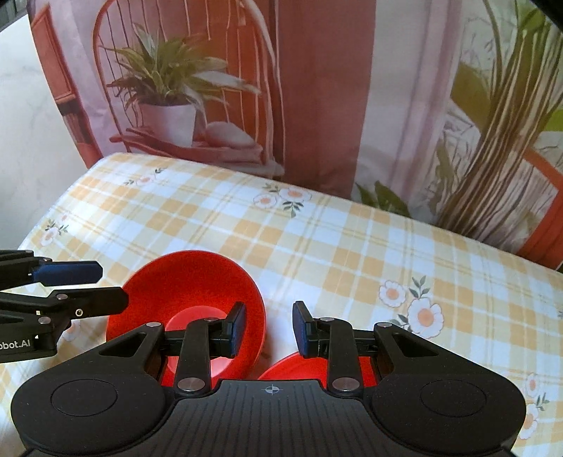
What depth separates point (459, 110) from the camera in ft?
0.674

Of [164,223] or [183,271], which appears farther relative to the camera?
[164,223]

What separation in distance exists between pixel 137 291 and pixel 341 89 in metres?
0.305

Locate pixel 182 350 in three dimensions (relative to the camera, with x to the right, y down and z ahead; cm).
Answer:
(-2.7, 3.2, 7.3)

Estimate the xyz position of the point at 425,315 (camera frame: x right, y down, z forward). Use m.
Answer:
(0.143, 0.063, 0.204)

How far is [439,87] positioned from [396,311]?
9.51 inches

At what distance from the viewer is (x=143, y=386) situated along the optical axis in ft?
0.166

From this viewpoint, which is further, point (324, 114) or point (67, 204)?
point (67, 204)

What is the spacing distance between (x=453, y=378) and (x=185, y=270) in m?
0.193

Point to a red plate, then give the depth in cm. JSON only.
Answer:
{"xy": [299, 367], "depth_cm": 14.2}

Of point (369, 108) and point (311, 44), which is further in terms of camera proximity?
point (369, 108)

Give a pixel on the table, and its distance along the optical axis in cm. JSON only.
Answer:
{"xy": [317, 246], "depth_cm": 25.9}

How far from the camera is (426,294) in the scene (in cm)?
21.6

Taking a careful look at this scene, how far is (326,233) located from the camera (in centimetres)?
27.0

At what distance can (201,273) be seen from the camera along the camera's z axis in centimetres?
20.4

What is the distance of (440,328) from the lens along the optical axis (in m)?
0.193

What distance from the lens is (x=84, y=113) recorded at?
1.642ft

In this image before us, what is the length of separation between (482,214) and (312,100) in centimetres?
28.2

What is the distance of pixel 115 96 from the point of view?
1.383 ft
